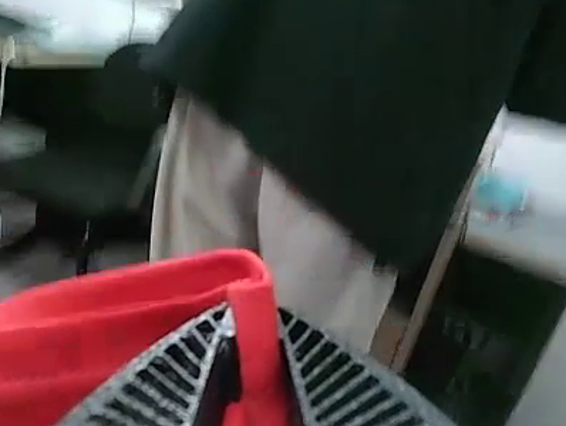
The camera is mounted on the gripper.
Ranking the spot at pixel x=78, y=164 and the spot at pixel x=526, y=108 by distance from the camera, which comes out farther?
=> the spot at pixel x=78, y=164
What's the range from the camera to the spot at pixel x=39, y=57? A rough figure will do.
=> 1.6 m
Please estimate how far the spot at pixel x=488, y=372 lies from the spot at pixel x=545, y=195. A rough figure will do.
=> 0.4 m
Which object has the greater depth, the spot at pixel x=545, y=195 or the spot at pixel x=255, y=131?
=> the spot at pixel x=545, y=195
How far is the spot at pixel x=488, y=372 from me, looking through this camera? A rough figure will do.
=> 1.5 m
